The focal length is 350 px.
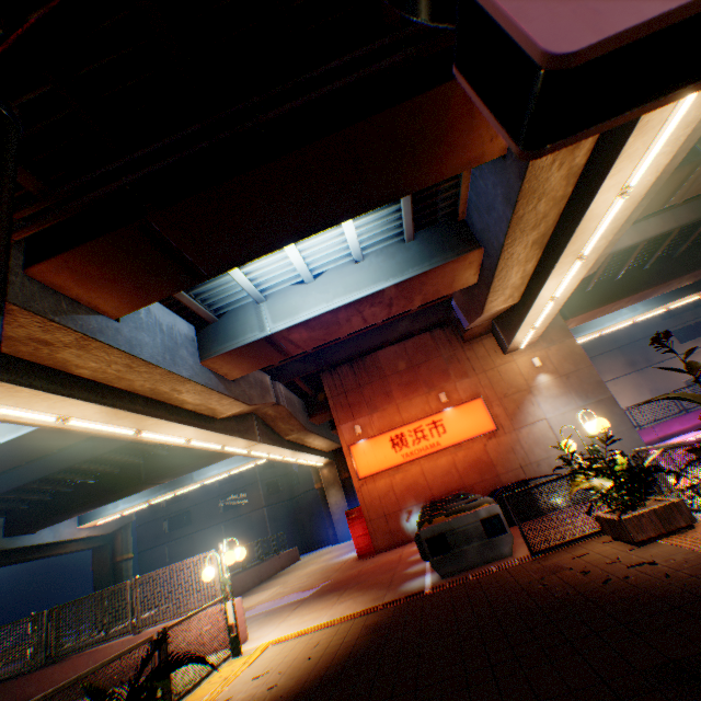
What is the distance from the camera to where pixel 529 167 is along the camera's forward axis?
7062 mm

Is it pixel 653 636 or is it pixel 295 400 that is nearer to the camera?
pixel 653 636

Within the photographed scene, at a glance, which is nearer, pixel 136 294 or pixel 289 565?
pixel 136 294

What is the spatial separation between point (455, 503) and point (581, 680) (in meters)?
7.17

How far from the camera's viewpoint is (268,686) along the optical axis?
212 inches

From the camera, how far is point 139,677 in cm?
361

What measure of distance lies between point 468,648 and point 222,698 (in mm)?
4100

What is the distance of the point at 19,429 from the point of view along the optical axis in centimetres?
1204

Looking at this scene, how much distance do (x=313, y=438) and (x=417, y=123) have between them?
780 inches

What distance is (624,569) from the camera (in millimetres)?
5031

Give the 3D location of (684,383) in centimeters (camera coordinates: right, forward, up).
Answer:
(3681, 3869, -369)

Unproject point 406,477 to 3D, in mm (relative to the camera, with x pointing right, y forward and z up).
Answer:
(2588, 16078, -5803)

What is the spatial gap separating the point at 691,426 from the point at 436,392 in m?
13.5

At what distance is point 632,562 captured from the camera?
5.16m

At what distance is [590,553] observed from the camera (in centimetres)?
611

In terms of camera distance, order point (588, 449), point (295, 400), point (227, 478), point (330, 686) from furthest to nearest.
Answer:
1. point (227, 478)
2. point (295, 400)
3. point (588, 449)
4. point (330, 686)

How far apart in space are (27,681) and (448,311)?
1949 centimetres

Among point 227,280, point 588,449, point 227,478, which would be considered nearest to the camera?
point 588,449

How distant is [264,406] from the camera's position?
17.0 meters

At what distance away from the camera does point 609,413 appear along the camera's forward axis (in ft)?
50.1

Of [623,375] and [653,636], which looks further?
[623,375]

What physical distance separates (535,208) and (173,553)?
50.2 m

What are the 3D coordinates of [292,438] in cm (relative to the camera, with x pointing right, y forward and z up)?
(-349, 2127, -535)
